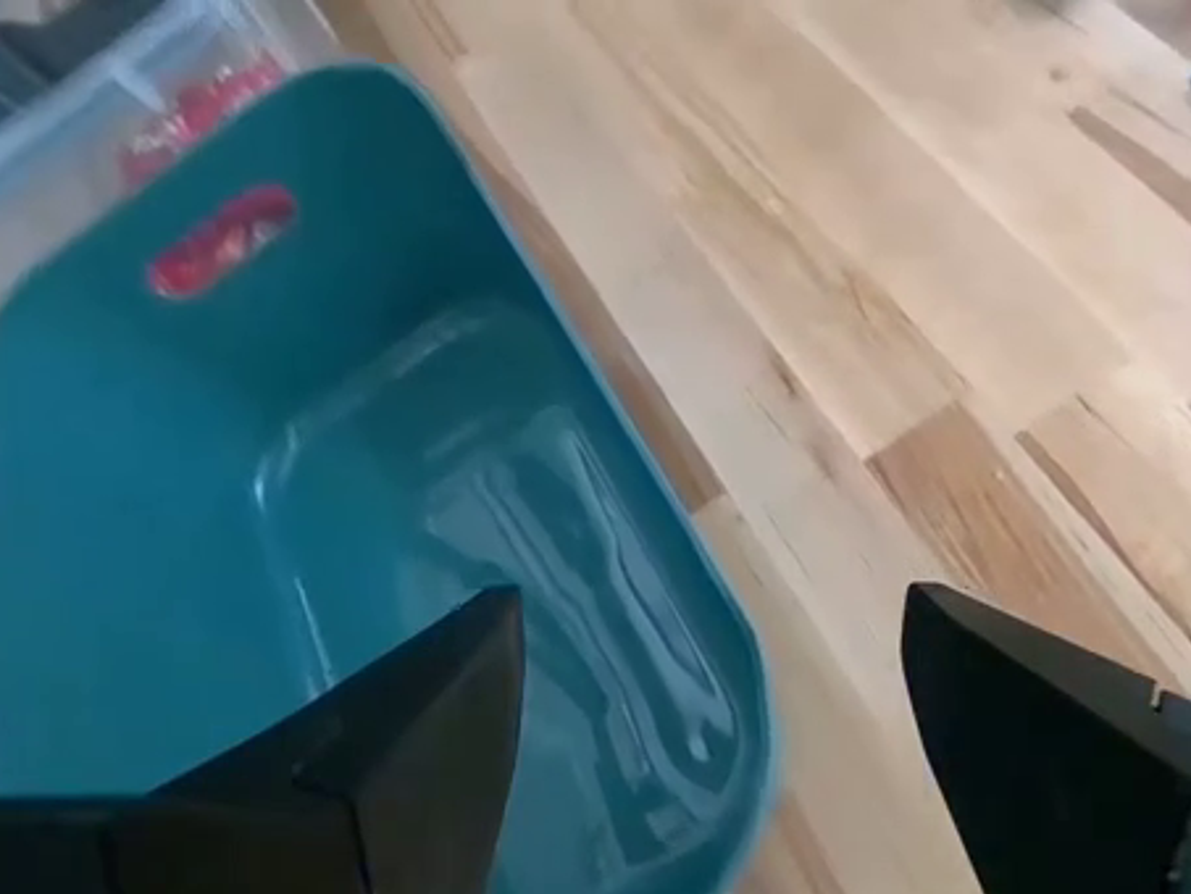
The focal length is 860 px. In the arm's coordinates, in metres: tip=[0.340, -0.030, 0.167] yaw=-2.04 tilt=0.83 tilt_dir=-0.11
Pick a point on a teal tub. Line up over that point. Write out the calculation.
Teal tub: pixel (293, 435)
Going straight down, the gripper lands at: (882, 746)
Offset right in the image ≈ -0.232 m
Offset up in the image ≈ 0.133 m
Image right, in the arm's axes = (cos(yaw), sin(yaw)) = (cos(-2.04), sin(-2.04)) = (-0.452, -0.892)
Image up, in the arm's axes = (-sin(yaw), cos(yaw)) = (0.892, -0.452)
Move = offset right * image right + offset up * image up = -0.232 * (-0.452, -0.892) + 0.133 * (0.892, -0.452) = (0.224, 0.147) m
Goal = tip + move = (0.340, -0.030) + (0.224, 0.147) = (0.564, 0.117) m
Length of the move = sqrt(0.224^2 + 0.147^2) = 0.268 m
Lined up before the move (within 0.02 m)? 0.268 >= 0.02, so no
